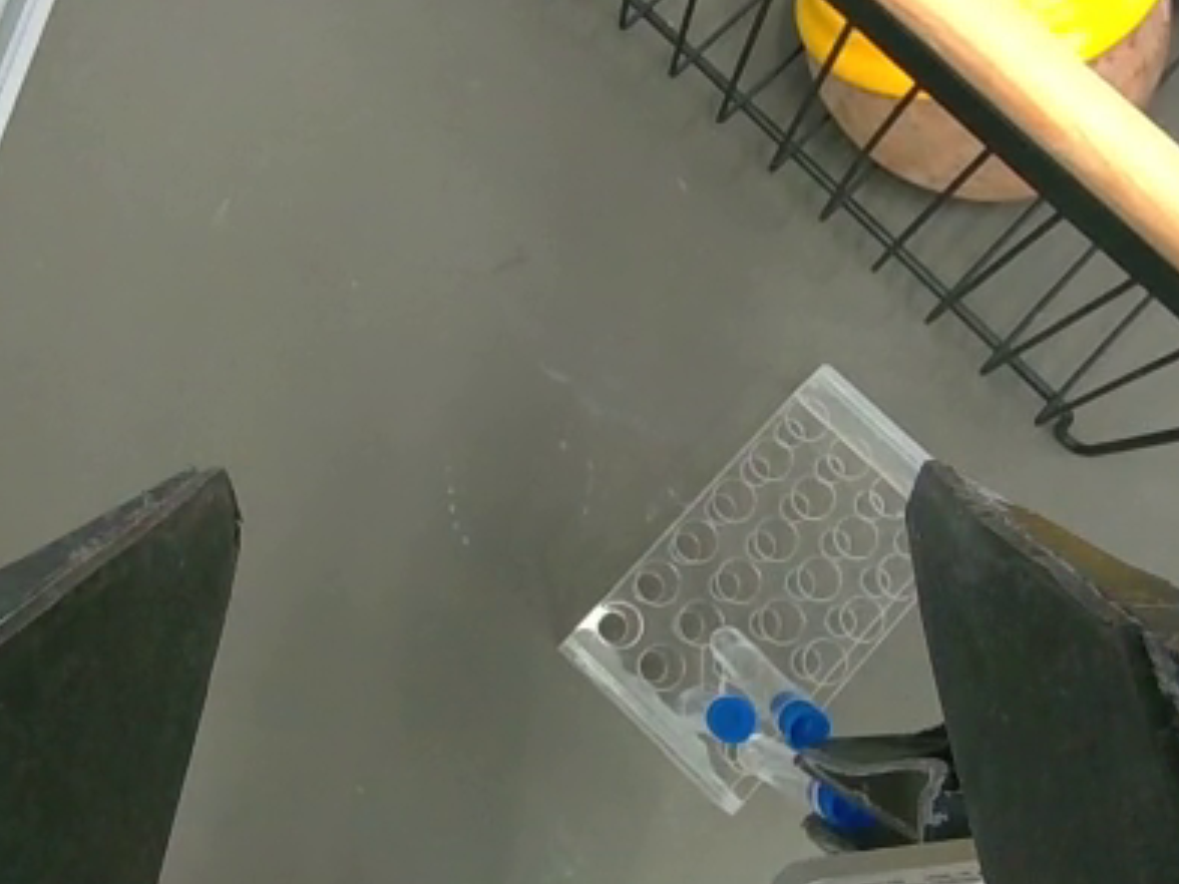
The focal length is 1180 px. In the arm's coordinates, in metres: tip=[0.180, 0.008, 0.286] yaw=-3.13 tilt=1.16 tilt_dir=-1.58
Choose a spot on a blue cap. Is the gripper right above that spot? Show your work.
Blue cap: pixel (729, 720)
Spot straight below the gripper: (535, 623)
Gap right in the picture ~ 0.053 m
Gap up in the picture ~ -0.031 m
Picture right, in the arm's axes = (cos(yaw), sin(yaw)) = (cos(-3.13), sin(-3.13)) = (-1.000, -0.012)
Picture up, in the arm's axes = (-sin(yaw), cos(yaw)) = (0.012, -1.000)
Move = gap right * picture right + gap up * picture up = 0.053 * (-1.000, -0.012) + (-0.031) * (0.012, -1.000) = (-0.053, 0.030) m
New position = tip + move = (0.180, 0.008) + (-0.053, 0.030) = (0.127, 0.038) m
Distance to move = sqrt((-0.053)**2 + 0.030**2) = 0.061 m
Lined up (within 0.02 m)? 0.061 >= 0.02, so no
